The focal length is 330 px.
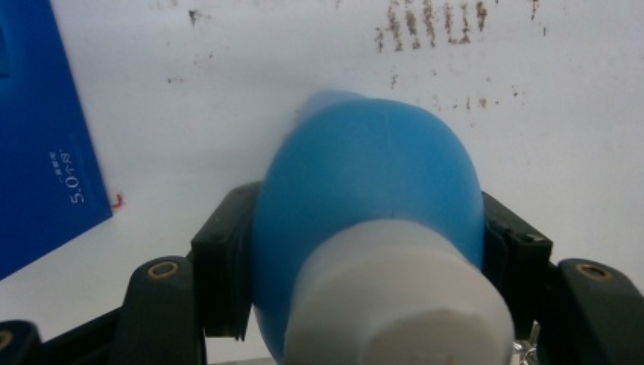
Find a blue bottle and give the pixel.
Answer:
(365, 174)

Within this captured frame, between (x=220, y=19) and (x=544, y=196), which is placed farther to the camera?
(x=544, y=196)

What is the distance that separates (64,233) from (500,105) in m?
0.284

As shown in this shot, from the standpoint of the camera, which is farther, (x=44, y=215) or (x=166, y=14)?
(x=166, y=14)

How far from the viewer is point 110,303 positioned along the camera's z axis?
0.251 metres

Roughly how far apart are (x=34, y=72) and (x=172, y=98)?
2.75 inches

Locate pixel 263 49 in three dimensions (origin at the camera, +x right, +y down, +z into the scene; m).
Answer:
(-0.038, -0.085, 0.210)

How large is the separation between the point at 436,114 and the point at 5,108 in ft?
0.794

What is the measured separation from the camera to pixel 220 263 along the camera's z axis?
0.070 metres

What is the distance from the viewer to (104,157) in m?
0.223

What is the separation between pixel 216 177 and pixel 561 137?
0.244 meters

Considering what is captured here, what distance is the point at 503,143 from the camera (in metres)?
0.231

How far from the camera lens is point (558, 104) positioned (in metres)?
0.225

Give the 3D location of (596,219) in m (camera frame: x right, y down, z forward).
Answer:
(0.207, 0.028, 0.247)

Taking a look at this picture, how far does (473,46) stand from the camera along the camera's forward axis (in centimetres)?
21.4

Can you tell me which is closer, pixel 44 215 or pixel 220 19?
pixel 44 215

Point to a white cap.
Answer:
(395, 297)

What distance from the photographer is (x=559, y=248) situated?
25.3cm

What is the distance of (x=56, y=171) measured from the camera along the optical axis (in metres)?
0.187
